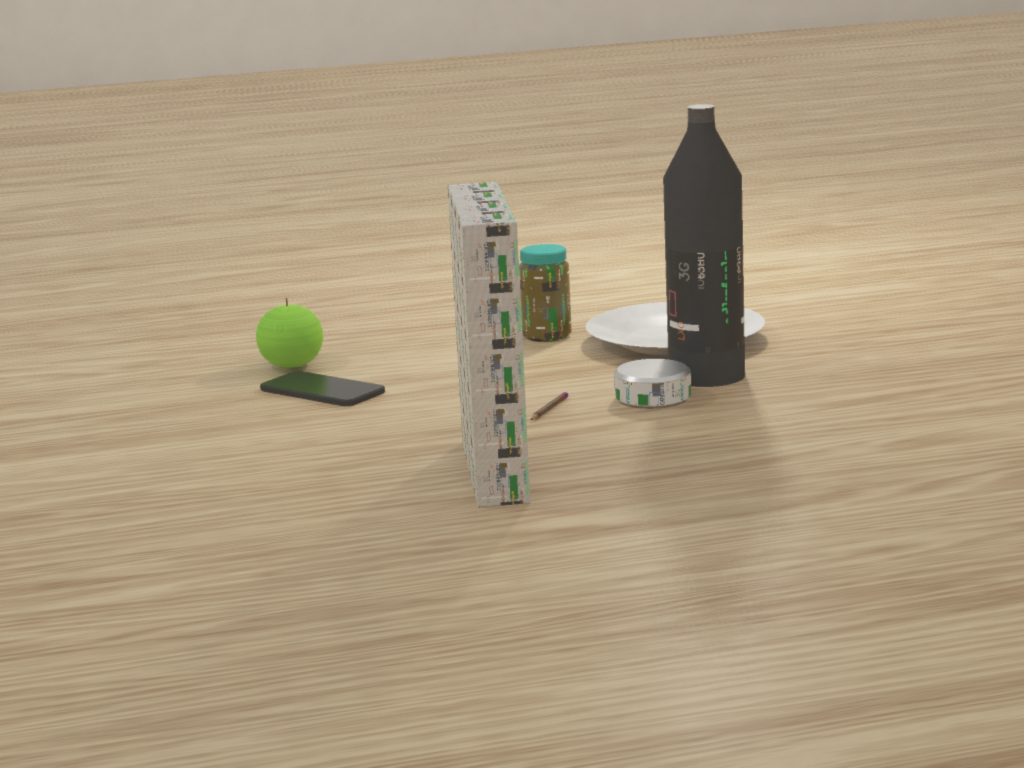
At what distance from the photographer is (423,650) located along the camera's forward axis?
5.310 ft

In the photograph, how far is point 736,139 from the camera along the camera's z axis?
3842 millimetres

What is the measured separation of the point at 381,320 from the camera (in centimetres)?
264.5

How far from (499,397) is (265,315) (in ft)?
1.969

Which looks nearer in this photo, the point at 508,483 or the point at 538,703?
the point at 538,703

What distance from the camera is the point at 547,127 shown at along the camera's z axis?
408.6 cm

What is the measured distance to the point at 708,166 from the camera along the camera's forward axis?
2222mm

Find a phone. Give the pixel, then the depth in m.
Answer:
(322, 388), 2.323 m

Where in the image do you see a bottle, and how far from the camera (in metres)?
[704, 255], 2.240 metres

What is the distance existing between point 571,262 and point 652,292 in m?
0.227

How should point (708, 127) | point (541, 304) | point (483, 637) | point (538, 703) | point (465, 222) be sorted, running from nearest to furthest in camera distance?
point (538, 703)
point (483, 637)
point (465, 222)
point (708, 127)
point (541, 304)

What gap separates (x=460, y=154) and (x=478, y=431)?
6.485ft

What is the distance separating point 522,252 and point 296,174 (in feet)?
4.301

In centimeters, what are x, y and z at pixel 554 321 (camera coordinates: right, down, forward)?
(5.2, -7.7, 249.0)

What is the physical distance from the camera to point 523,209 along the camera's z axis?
330.0 cm

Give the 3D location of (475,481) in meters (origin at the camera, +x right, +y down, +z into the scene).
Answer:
(-0.035, 0.094, 1.942)

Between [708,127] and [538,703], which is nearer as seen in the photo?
[538,703]

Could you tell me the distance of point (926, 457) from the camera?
2.013 meters

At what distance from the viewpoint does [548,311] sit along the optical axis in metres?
2.485
